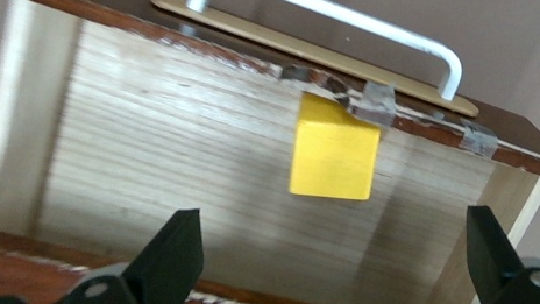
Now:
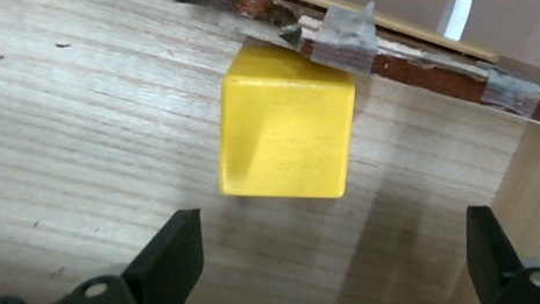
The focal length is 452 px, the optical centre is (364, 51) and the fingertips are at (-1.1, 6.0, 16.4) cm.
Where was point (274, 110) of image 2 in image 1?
[327, 142]
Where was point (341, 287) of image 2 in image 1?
[360, 261]
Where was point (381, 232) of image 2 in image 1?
[392, 224]
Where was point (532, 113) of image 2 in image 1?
[491, 156]
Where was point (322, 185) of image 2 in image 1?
[355, 191]
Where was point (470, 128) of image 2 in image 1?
[460, 155]
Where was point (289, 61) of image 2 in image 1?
[337, 108]
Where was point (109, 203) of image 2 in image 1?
[206, 191]
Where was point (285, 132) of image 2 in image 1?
[334, 157]
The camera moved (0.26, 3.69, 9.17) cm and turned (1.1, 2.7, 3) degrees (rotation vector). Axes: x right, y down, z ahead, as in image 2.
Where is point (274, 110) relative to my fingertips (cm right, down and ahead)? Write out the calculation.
Same point in image 1: (327, 142)
Lens distortion: small
Without the rotation = (327, 142) rotated by (-1.1, -2.7, -3) degrees = (310, 154)
Parallax in y = 154 - 110 = 44 px
Pixels from centre = 154 - 51 = 103 px
Depth = (focal length · move down - pixels from centre · move ahead) / parallax = (452 · 3.69 - 103 · 9.17) / 44 = (1667.88 - 944.51) / 44 = 723.37 / 44 = 16.4 cm
Right of the camera = (x - centre x) · depth / focal length = (274 - 364) · 16.4 / 452 = -3.3 cm
Down from the camera = (y - centre y) · depth / focal length = (110 - 51) · 16.4 / 452 = 2.1 cm
From the fingertips = (right, down, depth) - fingertips = (-3.3, 2.1, 16.4) - (-1.1, 6.0, 16.4) = (-2.2, -3.9, 0.0) cm
Between the fingers? no
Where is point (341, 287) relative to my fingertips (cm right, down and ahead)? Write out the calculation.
Same point in image 1: (360, 261)
Lens distortion: small
Without the rotation = (360, 261) rotated by (-1.1, -2.7, -3) degrees = (350, 272)
Parallax in y = 272 - 287 = -15 px
Pixels from centre = 272 - 51 = 221 px
Depth = (focal length · move down - pixels from centre · move ahead) / parallax = (452 · 3.69 - 221 · 9.17) / (-15) = (1667.88 - 2026.57) / (-15) = -358.69 / (-15) = 23.9 cm
Right of the camera = (x - centre x) · depth / focal length = (341 - 364) · 23.9 / 452 = -1.2 cm
Down from the camera = (y - centre y) · depth / focal length = (287 - 51) · 23.9 / 452 = 12.5 cm
From the fingertips = (right, down, depth) - fingertips = (-1.2, 12.5, 23.9) - (-1.1, 6.0, 16.4) = (-0.1, 6.5, 7.5) cm
Between the fingers? no
